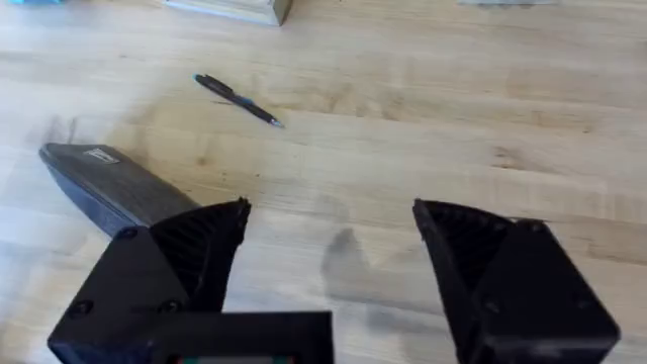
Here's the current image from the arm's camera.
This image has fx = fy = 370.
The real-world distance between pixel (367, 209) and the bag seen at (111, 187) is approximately 29.0cm.
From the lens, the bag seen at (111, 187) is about 40.1cm away.
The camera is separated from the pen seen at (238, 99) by 50.2cm.
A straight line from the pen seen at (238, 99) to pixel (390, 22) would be 23.4cm long.
